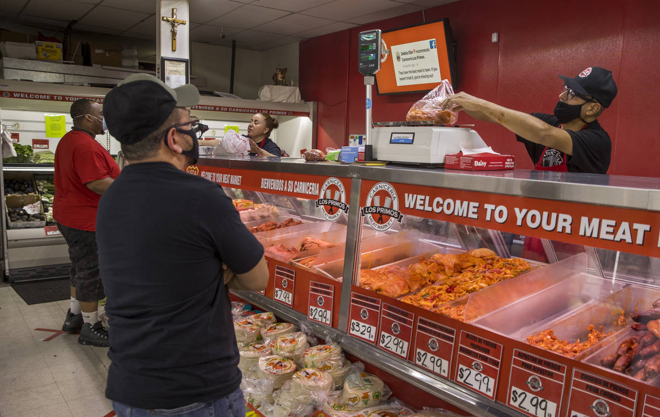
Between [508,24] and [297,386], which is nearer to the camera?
[297,386]

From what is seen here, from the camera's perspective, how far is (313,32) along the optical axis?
782cm

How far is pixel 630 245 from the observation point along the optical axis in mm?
1220

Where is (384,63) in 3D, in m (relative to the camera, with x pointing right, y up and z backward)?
(0.73, 1.96, -6.48)

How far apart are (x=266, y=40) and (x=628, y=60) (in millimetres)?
5893

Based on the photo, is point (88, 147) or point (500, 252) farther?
point (88, 147)

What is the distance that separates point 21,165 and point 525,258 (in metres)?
6.05

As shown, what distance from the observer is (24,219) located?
5996mm

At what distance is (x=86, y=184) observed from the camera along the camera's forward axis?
3.86 metres

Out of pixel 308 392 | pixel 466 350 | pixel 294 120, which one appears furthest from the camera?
pixel 294 120

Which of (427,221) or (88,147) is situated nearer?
(427,221)

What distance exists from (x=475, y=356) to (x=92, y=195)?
352 cm

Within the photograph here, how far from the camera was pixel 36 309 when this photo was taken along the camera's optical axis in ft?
15.9

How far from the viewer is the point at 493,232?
210cm

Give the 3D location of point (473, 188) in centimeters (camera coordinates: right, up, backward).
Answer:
(47, 6, -158)

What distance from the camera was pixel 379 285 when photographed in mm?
2004

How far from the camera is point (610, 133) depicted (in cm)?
455

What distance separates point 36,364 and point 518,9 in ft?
18.6

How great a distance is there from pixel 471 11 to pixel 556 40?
1.19 meters

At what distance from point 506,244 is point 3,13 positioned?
8147 mm

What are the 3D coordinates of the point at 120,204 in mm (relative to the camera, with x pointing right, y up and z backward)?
(-581, 11, -1326)

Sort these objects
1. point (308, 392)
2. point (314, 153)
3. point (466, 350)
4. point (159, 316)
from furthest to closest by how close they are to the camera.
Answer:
point (314, 153), point (308, 392), point (466, 350), point (159, 316)

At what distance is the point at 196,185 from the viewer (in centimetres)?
130
